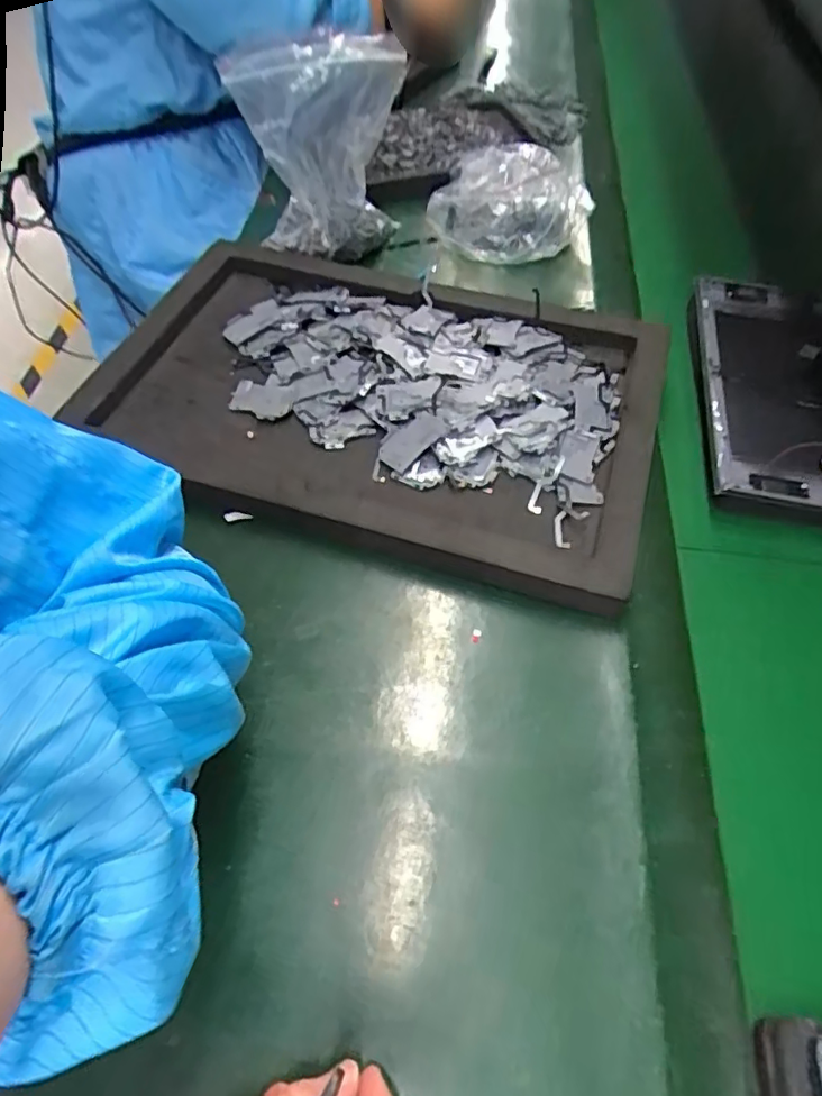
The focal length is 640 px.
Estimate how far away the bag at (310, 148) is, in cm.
54.5
